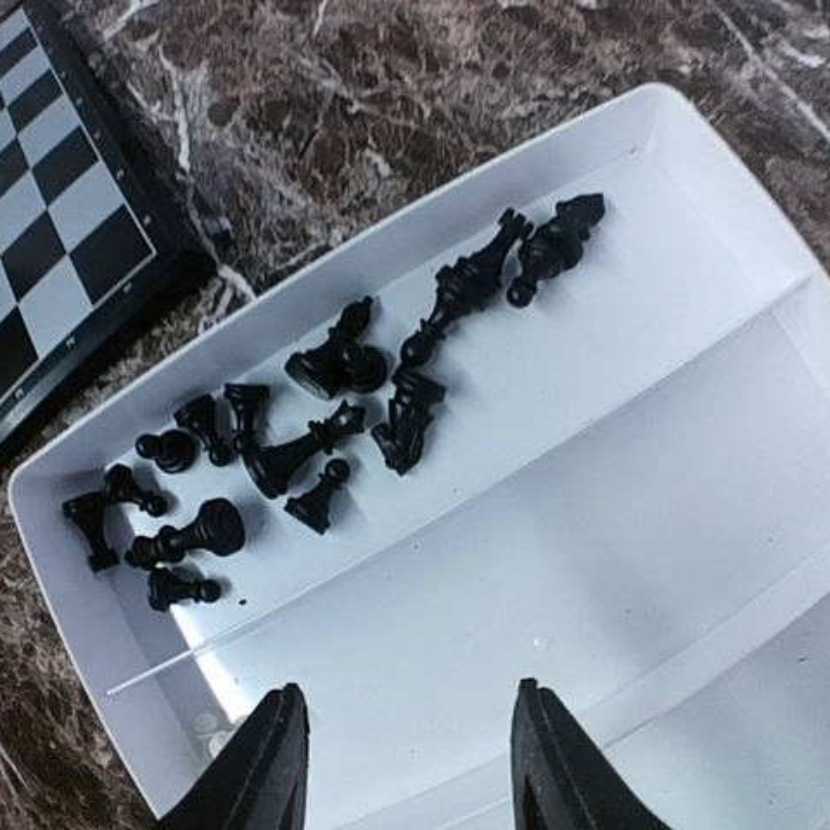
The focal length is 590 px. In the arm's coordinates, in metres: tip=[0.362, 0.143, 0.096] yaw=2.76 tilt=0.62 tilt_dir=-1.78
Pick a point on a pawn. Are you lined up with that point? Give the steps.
Pawn: at (310, 509)
Spot straight below the gripper: (444, 625)
Gap right in the picture ~ -0.041 m
Gap up in the picture ~ 0.037 m
Picture right, in the arm's axes = (cos(yaw), sin(yaw)) = (cos(2.76), sin(2.76)) = (-0.928, 0.372)
Picture up, in the arm's axes = (-sin(yaw), cos(yaw)) = (-0.372, -0.928)
Move = gap right * picture right + gap up * picture up = -0.041 * (-0.928, 0.372) + 0.037 * (-0.372, -0.928) = (0.024, -0.050) m
Target = tip + move = (0.362, 0.143) + (0.024, -0.050) = (0.386, 0.093) m
Distance to move = sqrt(0.024**2 + (-0.050)**2) = 0.055 m
Lined up (within 0.02 m)? 0.055 >= 0.02, so no
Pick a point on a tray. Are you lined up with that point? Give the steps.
Tray: at (675, 510)
Spot straight below the gripper: (444, 625)
Gap right in the picture ~ 0.074 m
Gap up in the picture ~ 0.034 m
Picture right, in the arm's axes = (cos(yaw), sin(yaw)) = (cos(2.76), sin(2.76)) = (-0.928, 0.372)
Picture up, in the arm's axes = (-sin(yaw), cos(yaw)) = (-0.372, -0.928)
Move = gap right * picture right + gap up * picture up = 0.074 * (-0.928, 0.372) + 0.034 * (-0.372, -0.928) = (-0.081, -0.004) m
Target = tip + move = (0.362, 0.143) + (-0.081, -0.004) = (0.281, 0.139) m
Distance to move = sqrt((-0.081)**2 + (-0.004)**2) = 0.081 m
Lined up (within 0.02 m)? 0.081 >= 0.02, so no
